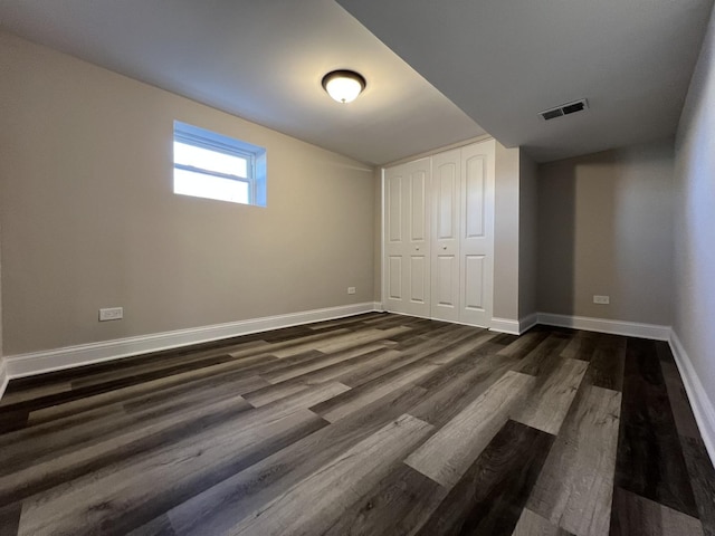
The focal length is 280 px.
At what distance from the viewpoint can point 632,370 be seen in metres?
2.08

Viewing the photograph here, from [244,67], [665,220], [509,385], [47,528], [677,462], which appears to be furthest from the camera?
[665,220]

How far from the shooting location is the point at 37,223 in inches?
80.0

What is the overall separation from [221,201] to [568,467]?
3.26 m

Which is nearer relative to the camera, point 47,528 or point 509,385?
point 47,528

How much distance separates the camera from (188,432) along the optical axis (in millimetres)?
1335

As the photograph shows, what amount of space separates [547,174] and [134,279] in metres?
4.70

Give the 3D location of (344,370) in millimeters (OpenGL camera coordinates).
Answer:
(-96, -762, -2084)

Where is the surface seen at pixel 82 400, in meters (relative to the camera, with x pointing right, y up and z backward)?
(-1.61, -0.77, -1.64)

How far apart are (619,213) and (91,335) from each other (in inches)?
207

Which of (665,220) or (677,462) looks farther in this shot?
(665,220)

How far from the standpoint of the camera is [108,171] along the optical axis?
7.54 ft

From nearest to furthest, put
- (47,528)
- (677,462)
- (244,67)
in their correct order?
(47,528), (677,462), (244,67)

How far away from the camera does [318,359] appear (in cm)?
233

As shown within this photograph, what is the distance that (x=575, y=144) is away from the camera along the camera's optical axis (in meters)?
2.98

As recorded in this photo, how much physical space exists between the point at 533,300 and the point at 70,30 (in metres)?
4.91

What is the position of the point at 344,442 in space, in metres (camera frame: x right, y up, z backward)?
(-0.06, -0.78, -1.25)

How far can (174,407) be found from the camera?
5.15 ft

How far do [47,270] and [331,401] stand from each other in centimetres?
231

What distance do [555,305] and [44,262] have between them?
5052 millimetres

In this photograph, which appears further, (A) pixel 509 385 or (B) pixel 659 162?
(B) pixel 659 162

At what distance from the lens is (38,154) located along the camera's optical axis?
203 cm

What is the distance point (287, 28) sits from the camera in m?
1.80
